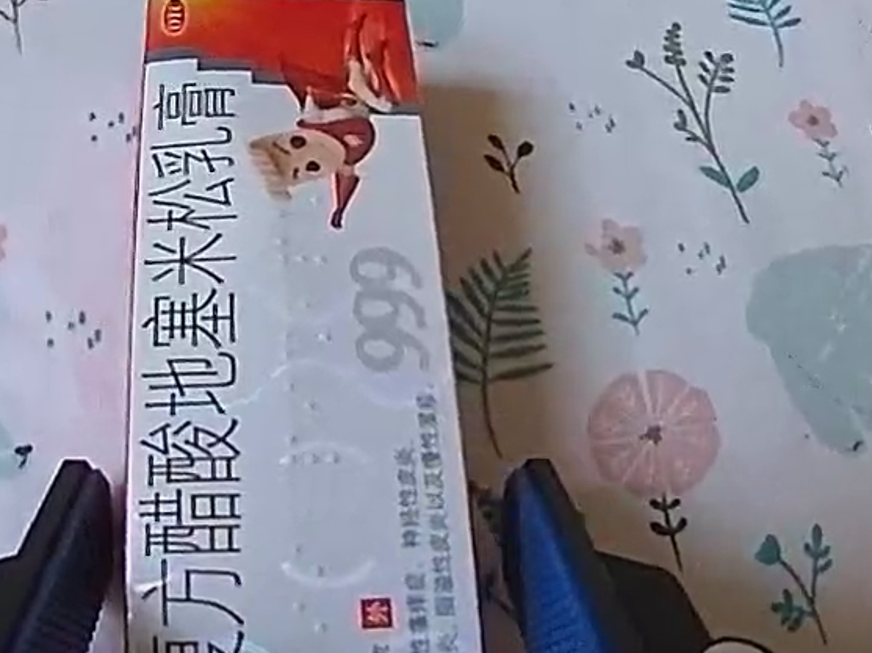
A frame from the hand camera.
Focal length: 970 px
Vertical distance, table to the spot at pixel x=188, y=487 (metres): 0.025
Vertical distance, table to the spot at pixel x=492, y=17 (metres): 0.000
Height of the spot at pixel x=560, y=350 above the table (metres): 0.000
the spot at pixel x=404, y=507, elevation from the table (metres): 0.025
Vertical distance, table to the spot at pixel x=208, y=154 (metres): 0.024
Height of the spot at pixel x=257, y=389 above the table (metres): 0.025
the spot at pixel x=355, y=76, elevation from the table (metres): 0.024
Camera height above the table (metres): 0.132
